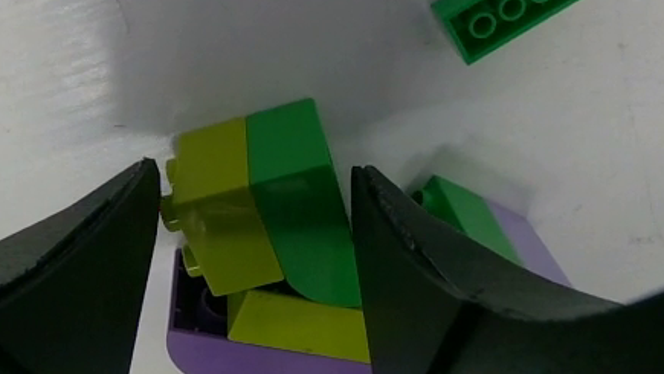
From the lens, the yellow-green brick at (x=215, y=206) is about 0.142 metres away.
The z-distance from the camera to the dark green brick at (x=302, y=199) is 0.142 metres.
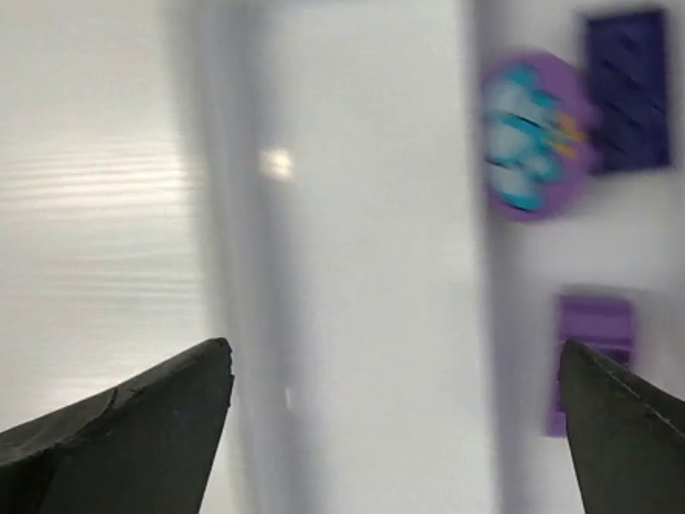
From the lens, the dark purple brick at (x=631, y=89) is about 0.236 metres away.
The z-distance from the camera to the lavender brick at (x=597, y=321) is 0.246 metres.
